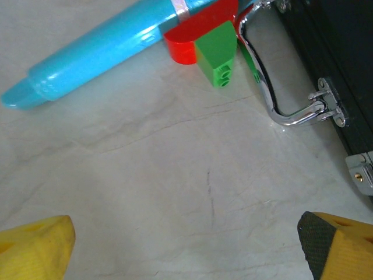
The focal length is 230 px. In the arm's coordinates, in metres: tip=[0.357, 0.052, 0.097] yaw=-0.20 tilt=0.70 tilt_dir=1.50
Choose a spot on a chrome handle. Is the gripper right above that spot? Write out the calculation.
Chrome handle: pixel (277, 111)
Spot straight below the gripper: (199, 212)
Error right in the image ≈ 0.063 m
Error up in the image ≈ 0.075 m
Image right, in the arm's axes = (cos(yaw), sin(yaw)) = (cos(-0.20), sin(-0.20)) = (0.980, -0.199)
Image up, in the arm's axes = (-sin(yaw), cos(yaw)) = (0.199, 0.980)
Move = error right × image right + error up × image up = 0.063 × (0.980, -0.199) + 0.075 × (0.199, 0.980) = (0.077, 0.061) m
New position = tip + move = (0.357, 0.052) + (0.077, 0.061) = (0.434, 0.113) m
Distance to move = √(0.077² + 0.061²) = 0.098 m
Lined up (within 0.02 m)? 0.098 ≥ 0.02, so no
